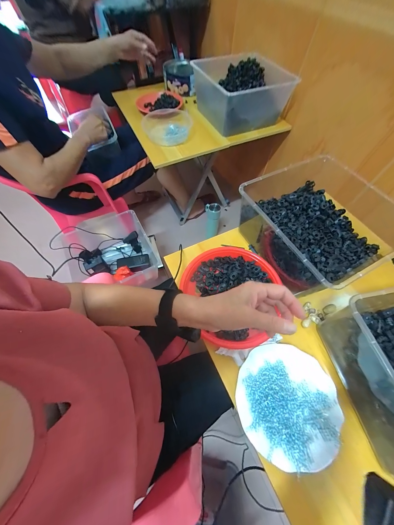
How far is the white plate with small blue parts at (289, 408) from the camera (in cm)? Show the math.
Opposite edges: (290, 344), (290, 473)
True span ≈ 24.0 cm
Apparent span = 473 - 344 = 129 px
Focal length ≈ 190 px
Depth = focal length · true span / apparent span = 190 · 24.0 / 129 = 35.3 cm
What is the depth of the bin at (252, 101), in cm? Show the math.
Opposite edges: (194, 81), (299, 81)
True span ≈ 44.4 cm
Apparent span = 299 - 194 = 105 px
Depth = focal length · true span / apparent span = 190 · 44.4 / 105 = 80.3 cm
